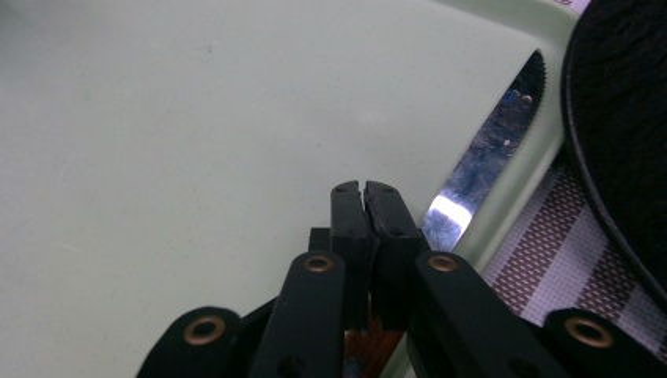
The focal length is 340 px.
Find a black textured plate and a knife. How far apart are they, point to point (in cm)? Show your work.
Black textured plate: pixel (614, 68), depth: about 11.6 cm
Knife: pixel (460, 199), depth: about 12.2 cm
Difference across the image: about 6.8 cm
Depth difference = 12.2 - 11.6 = 0.6 cm
Total distance = sqrt(difference across the image^2 + depth difference^2) = sqrt(6.8^2 + 0.6^2) = 6.8 cm
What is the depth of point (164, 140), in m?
0.161
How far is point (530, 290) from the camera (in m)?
0.111
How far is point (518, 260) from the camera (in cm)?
11.5
